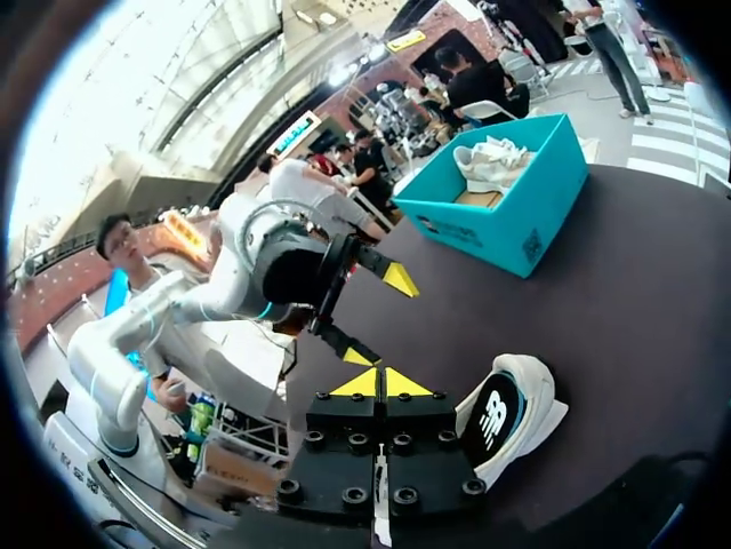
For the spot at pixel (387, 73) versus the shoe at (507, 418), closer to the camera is the shoe at (507, 418).
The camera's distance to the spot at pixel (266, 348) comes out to 0.83 m.
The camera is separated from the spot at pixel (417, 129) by 4.00 m.
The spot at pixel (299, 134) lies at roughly 5.86 m from the camera.
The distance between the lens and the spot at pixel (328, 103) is 5.49 m.
